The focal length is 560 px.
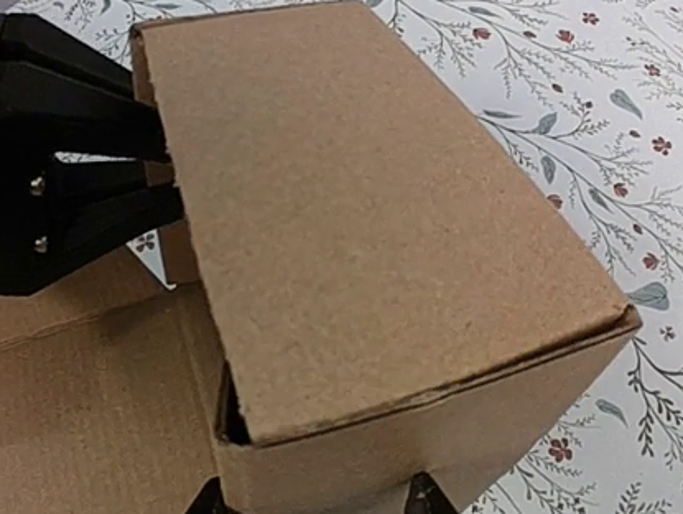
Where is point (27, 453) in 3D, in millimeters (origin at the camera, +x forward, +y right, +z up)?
(153, -99, -65)

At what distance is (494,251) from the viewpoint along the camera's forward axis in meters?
0.081

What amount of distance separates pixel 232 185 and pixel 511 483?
0.266 meters

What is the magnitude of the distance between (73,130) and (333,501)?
94mm

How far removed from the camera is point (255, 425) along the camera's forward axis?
0.201ft

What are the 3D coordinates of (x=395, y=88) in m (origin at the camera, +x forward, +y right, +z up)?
(0.107, 0.011, 0.033)

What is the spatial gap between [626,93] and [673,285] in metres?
0.164

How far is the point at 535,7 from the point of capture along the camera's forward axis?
442 millimetres

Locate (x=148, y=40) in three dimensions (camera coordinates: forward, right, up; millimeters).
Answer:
(111, -42, 47)

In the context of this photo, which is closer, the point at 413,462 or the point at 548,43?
the point at 413,462

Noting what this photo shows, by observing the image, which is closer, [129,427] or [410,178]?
[410,178]

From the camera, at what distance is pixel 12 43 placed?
0.373ft

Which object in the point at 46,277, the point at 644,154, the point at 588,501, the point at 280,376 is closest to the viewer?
the point at 280,376

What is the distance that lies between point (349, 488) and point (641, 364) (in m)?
0.287

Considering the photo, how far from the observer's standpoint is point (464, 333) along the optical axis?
72mm

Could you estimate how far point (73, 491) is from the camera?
14.8 cm

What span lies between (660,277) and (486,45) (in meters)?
0.227

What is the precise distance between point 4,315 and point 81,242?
63mm

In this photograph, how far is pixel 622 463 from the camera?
281 millimetres

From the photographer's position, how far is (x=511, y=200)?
8.9cm

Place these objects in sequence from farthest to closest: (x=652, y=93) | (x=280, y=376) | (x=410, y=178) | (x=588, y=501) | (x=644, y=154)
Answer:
(x=652, y=93), (x=644, y=154), (x=588, y=501), (x=410, y=178), (x=280, y=376)

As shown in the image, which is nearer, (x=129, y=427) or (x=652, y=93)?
(x=129, y=427)

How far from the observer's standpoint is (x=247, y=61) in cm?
10.7
